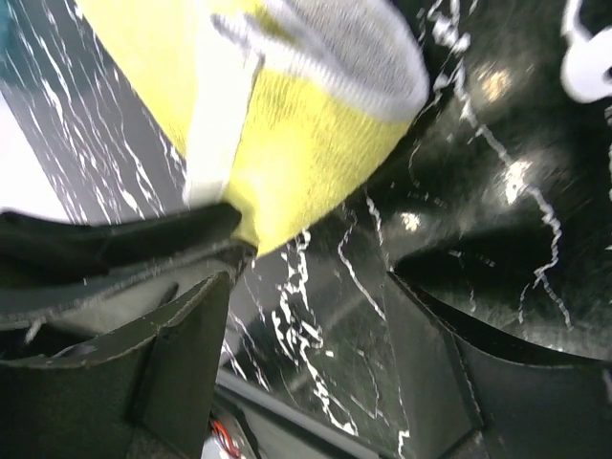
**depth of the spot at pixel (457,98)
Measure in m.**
0.104 m

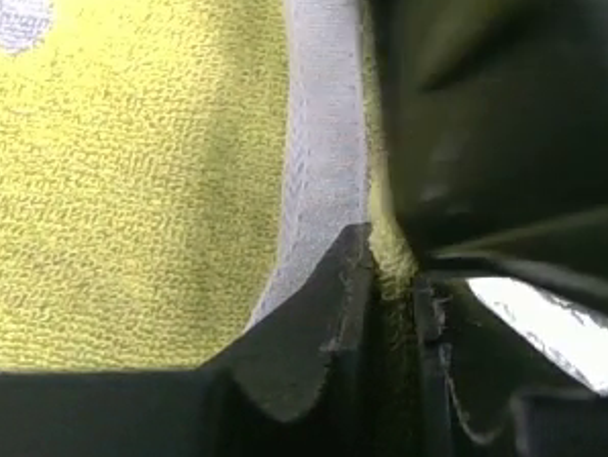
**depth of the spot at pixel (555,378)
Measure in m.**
0.083 m

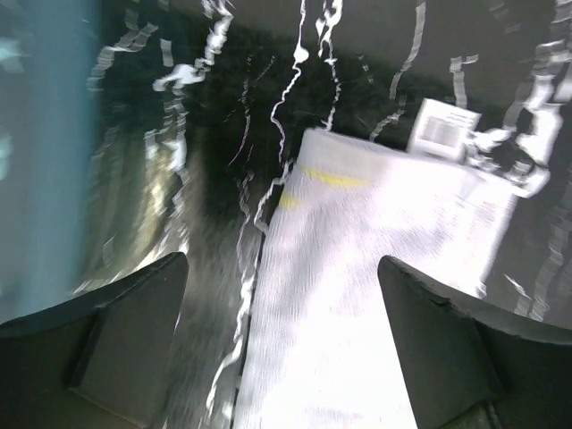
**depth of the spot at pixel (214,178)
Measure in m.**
0.186 m

